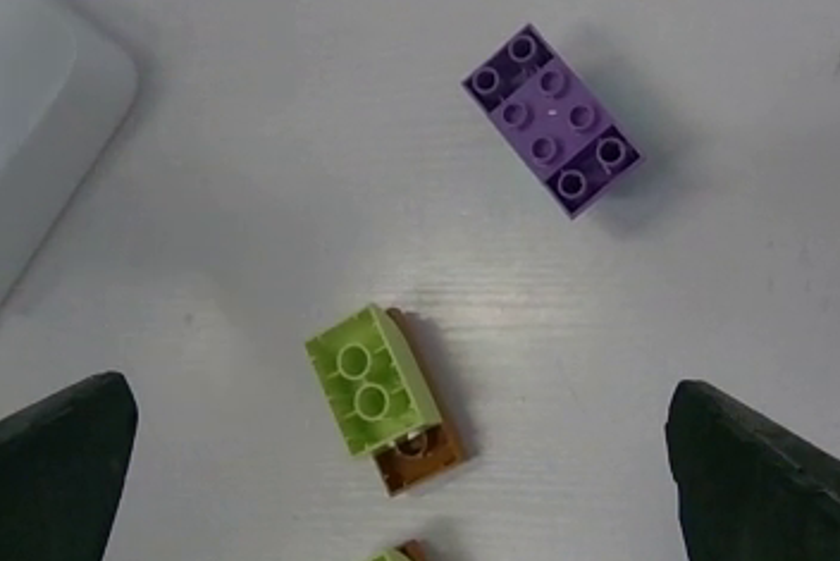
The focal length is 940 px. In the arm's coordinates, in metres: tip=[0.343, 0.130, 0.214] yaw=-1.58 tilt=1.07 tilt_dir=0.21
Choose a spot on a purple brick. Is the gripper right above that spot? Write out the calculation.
Purple brick: at (609, 156)
Where the gripper would land: (632, 417)
Error right in the picture ≈ 0.002 m
Error up in the picture ≈ 0.084 m
Picture right, in the arm's axes = (cos(yaw), sin(yaw)) = (cos(-1.58), sin(-1.58)) = (-0.009, -1.000)
Picture up, in the arm's axes = (-sin(yaw), cos(yaw)) = (1.000, -0.009)
Move = error right × picture right + error up × picture up = 0.002 × (-0.009, -1.000) + 0.084 × (1.000, -0.009) = (0.084, -0.003) m
New position = tip + move = (0.343, 0.130) + (0.084, -0.003) = (0.427, 0.127) m
Distance to move = √(0.084² + (-0.003)²) = 0.084 m
Lined up (within 0.02 m)? 0.084 ≥ 0.02, so no
